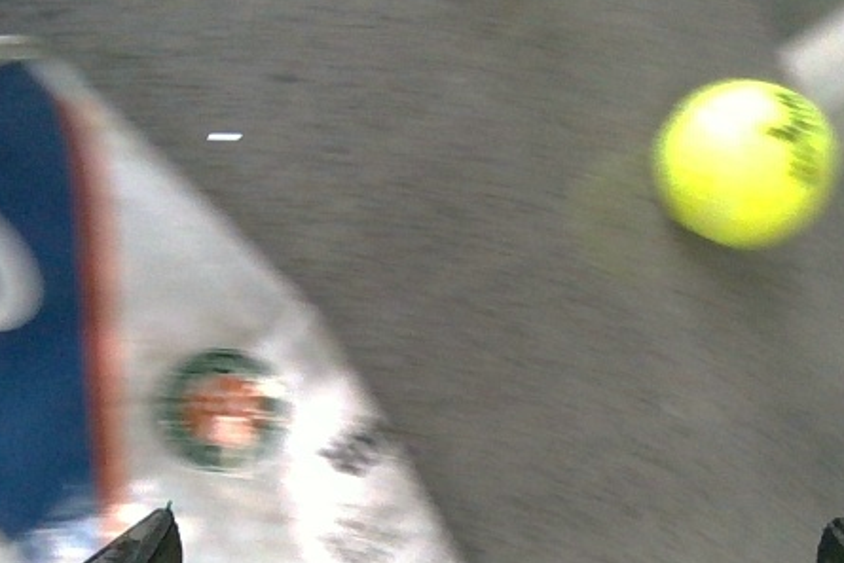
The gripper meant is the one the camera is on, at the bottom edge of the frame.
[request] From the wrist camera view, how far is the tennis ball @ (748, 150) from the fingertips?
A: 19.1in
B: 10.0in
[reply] B
